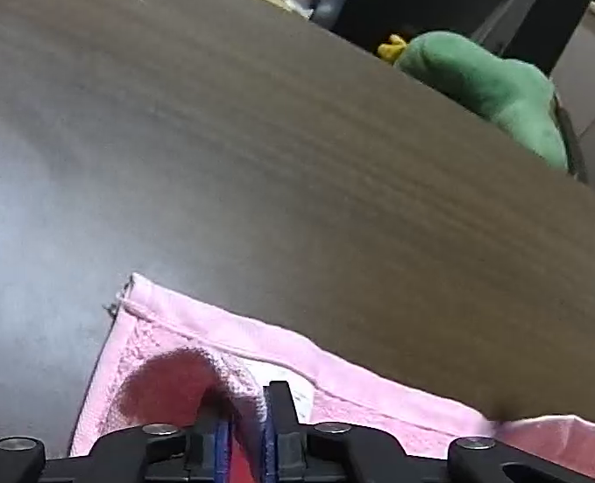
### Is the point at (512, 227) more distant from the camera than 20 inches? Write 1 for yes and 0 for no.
0

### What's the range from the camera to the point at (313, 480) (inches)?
Roughly 4 inches.

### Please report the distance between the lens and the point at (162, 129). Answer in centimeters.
Around 29 centimeters.

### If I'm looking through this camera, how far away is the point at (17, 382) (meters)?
0.18 meters, roughly.

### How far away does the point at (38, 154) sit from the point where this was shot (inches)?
The camera is 9 inches from the point at (38, 154).

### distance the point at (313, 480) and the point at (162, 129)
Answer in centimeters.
Looks like 22 centimeters.

